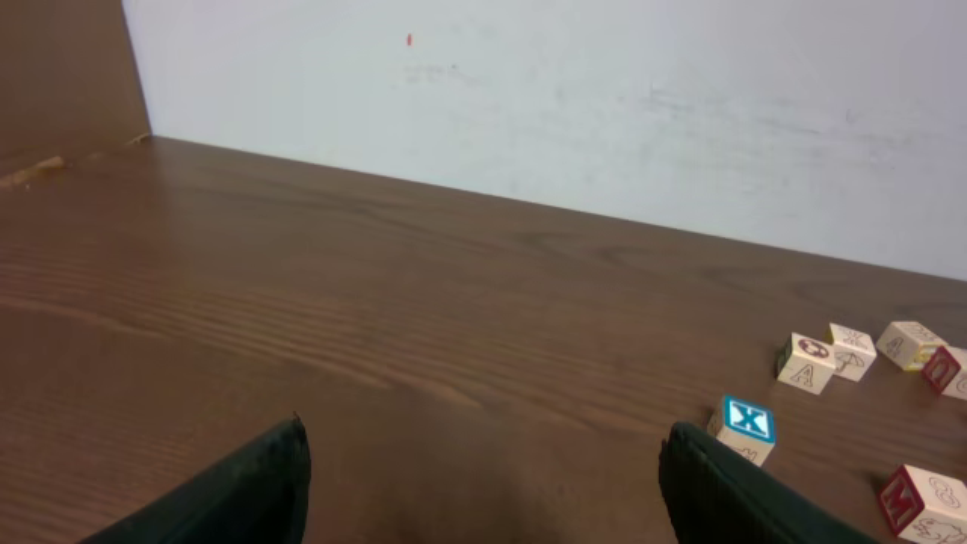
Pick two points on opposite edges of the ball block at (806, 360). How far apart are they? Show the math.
Physical size ≈ 3.7 cm
Edges: (798, 386), (814, 340)
Apparent size = √((814 - 798)² + (386 - 340)²) = 49 px
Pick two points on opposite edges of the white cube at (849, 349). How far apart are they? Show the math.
Physical size ≈ 3.7 cm
Edges: (841, 376), (855, 332)
Apparent size = √((855 - 841)² + (376 - 332)²) = 46 px
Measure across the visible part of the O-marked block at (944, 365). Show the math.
Physical size ≈ 3.7 cm
Edges: (944, 346), (944, 393)
Apparent size = 393 - 346 = 47 px
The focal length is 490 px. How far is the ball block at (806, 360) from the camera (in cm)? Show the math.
Depth = focal length × physical size / apparent size = 490 × 3.7 / 49 = 37.0 cm
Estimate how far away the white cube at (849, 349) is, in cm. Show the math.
Depth = focal length × physical size / apparent size = 490 × 3.7 / 46 = 39.4 cm
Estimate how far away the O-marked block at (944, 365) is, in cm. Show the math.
Depth = focal length × physical size / apparent size = 490 × 3.7 / 47 = 38.6 cm
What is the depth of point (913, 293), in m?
0.530
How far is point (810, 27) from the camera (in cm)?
47.2
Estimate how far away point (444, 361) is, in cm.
35.3
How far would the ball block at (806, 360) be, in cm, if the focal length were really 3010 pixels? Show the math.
Depth = focal length × physical size / apparent size = 3010 × 3.7 / 49 = 227.3 cm
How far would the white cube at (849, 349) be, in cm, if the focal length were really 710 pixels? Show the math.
Depth = focal length × physical size / apparent size = 710 × 3.7 / 46 = 57.1 cm
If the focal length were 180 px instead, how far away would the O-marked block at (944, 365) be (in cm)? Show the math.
Depth = focal length × physical size / apparent size = 180 × 3.7 / 47 = 14.2 cm
